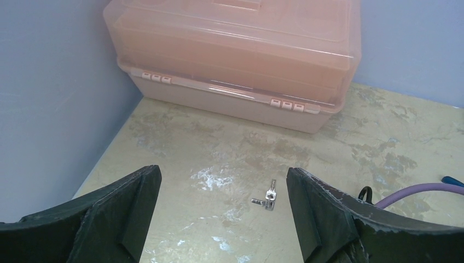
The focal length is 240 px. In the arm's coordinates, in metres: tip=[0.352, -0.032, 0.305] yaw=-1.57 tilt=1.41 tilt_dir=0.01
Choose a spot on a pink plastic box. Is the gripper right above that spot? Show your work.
Pink plastic box: at (235, 61)
Spot straight below the gripper: (230, 242)
Gap right in the image ~ 0.006 m
Gap up in the image ~ 0.239 m
Image right, in the arm's axes = (cos(yaw), sin(yaw)) = (cos(-1.57), sin(-1.57)) = (0.001, -1.000)
Image up, in the arm's axes = (-sin(yaw), cos(yaw)) = (1.000, 0.001)
Move = gap right * image right + gap up * image up = 0.006 * (0.001, -1.000) + 0.239 * (1.000, 0.001) = (0.239, -0.006) m
Goal = tip + move = (0.352, -0.032) + (0.239, -0.006) = (0.591, -0.038) m
Length of the move = sqrt(0.239**2 + (-0.006)**2) = 0.239 m
Lined up (within 0.02 m)? 0.239 >= 0.02, so no
